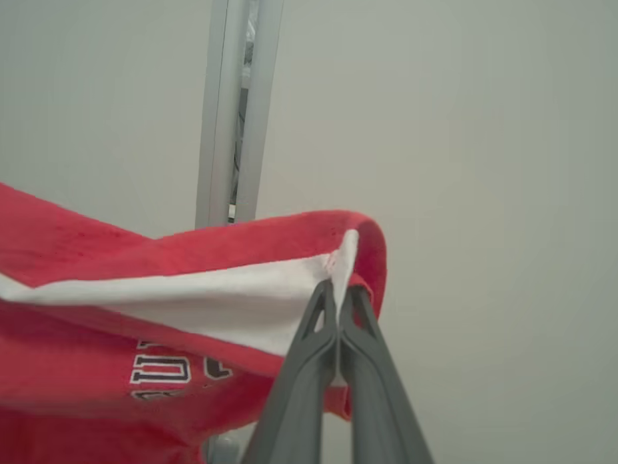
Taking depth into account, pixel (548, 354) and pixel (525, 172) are 200 mm apart.
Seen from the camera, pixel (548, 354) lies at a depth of 329 mm.
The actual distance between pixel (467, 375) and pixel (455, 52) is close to 350 mm.
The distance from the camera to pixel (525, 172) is 315 mm.
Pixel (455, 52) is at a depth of 316 mm.
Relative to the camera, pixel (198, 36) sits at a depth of 362 mm.
